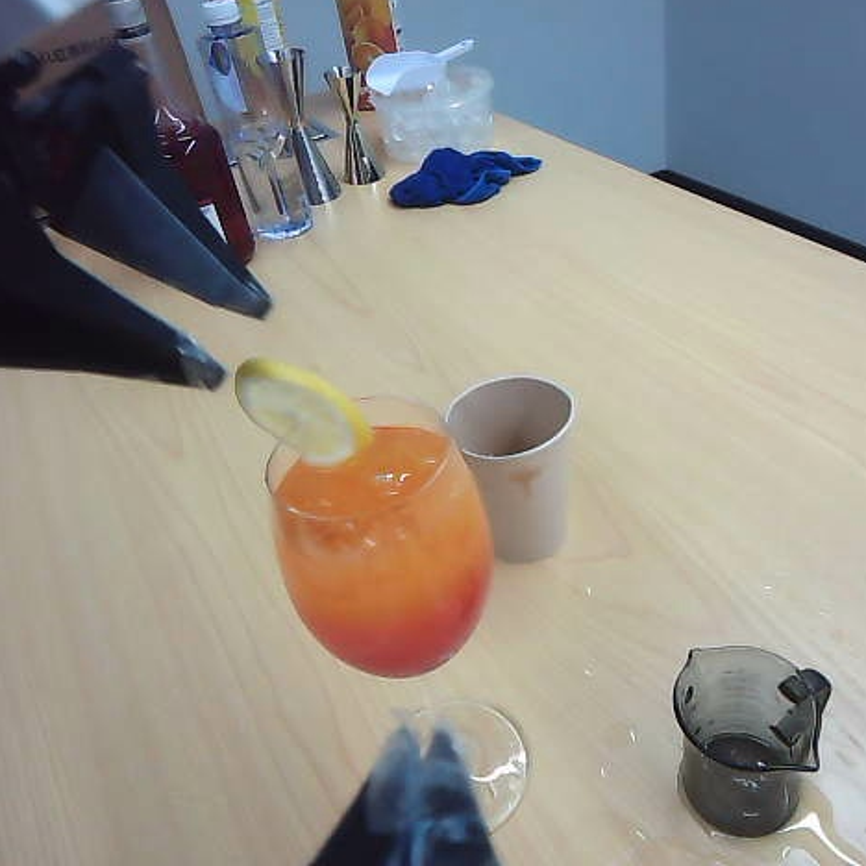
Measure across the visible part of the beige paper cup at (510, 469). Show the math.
Physical span ≈ 11.1 cm
Edges: (510, 376), (510, 561)
Span in the image = 561 − 376 = 185 px
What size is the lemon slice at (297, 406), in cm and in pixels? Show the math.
Physical span ≈ 4.9 cm
Edges: (242, 365), (356, 451)
Span in the image = √((356 − 242)² + (451 − 365)²) = 143 px
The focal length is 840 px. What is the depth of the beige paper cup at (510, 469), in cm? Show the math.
Depth = focal length × physical span ÷ span in the image = 840 × 11.1 ÷ 185 = 50.4 cm
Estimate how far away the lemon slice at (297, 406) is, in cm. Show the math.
Depth = focal length × physical span ÷ span in the image = 840 × 4.9 ÷ 143 = 28.8 cm
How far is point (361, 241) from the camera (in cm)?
90.4
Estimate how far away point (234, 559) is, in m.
0.541
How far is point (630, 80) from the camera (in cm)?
237.9
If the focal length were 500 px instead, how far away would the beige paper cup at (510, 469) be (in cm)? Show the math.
Depth = focal length × physical span ÷ span in the image = 500 × 11.1 ÷ 185 = 30.0 cm
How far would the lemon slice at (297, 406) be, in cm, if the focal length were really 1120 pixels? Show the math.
Depth = focal length × physical span ÷ span in the image = 1120 × 4.9 ÷ 143 = 38.4 cm
